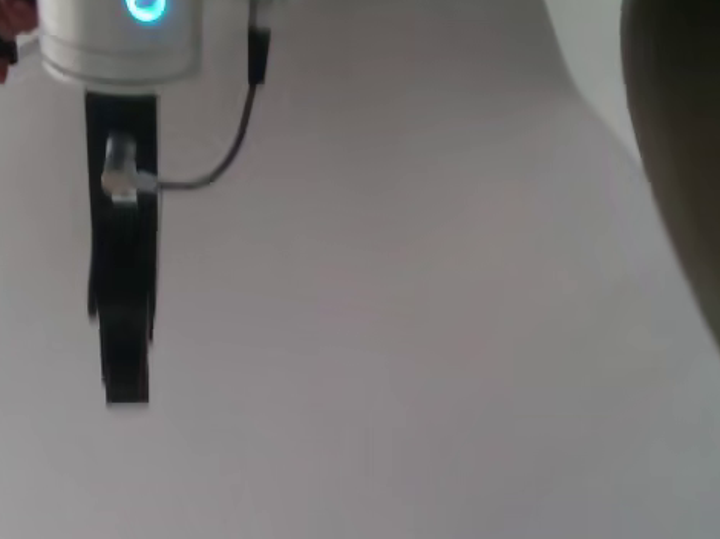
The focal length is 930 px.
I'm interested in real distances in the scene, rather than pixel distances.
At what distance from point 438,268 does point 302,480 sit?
161mm

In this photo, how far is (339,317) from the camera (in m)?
0.60

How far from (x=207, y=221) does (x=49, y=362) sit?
144 mm

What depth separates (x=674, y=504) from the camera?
1.641 ft

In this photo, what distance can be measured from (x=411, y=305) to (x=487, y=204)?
0.09m

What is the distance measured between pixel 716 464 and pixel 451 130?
0.941 ft

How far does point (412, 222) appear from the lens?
2.071ft

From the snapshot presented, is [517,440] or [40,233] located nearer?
[517,440]

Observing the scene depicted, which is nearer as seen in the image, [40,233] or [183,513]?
[183,513]

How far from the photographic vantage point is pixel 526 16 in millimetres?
699

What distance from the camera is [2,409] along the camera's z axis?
0.64m

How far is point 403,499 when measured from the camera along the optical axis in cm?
54.6

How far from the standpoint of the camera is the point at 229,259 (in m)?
0.65

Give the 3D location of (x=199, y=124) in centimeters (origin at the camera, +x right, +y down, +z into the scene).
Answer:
(-12.3, -11.2, 72.6)

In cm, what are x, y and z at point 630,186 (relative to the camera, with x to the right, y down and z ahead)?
(17.8, -5.5, 60.9)

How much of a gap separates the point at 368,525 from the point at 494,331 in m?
0.14

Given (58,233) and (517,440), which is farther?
(58,233)

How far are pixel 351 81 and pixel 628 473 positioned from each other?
349 mm

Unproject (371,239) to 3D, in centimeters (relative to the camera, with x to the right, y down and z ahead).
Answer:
(0.8, -2.0, 62.6)

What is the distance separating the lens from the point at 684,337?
21.90 inches

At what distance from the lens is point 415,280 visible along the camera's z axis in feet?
2.00
